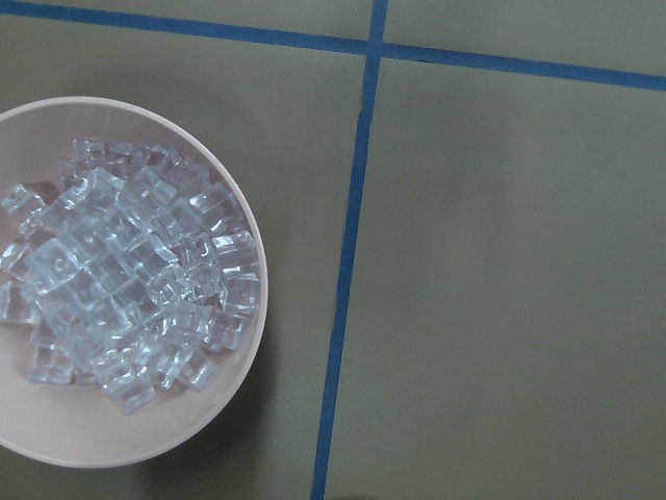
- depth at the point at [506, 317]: 35.5 cm
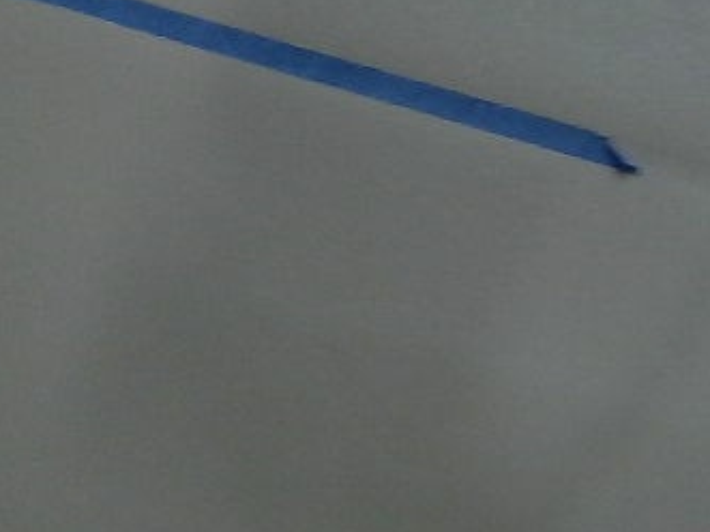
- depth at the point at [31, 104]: 34.9 cm
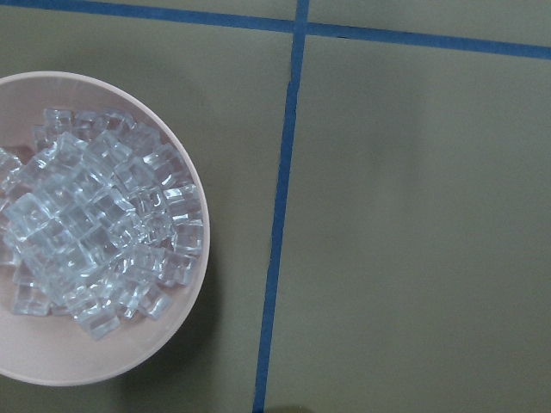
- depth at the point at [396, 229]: 34.6 cm
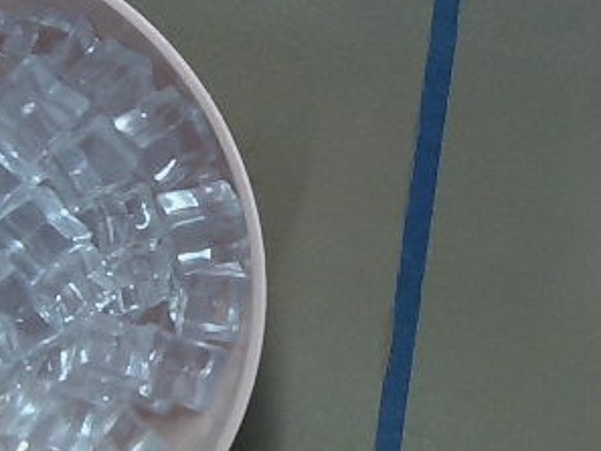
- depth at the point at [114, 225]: 30.7 cm
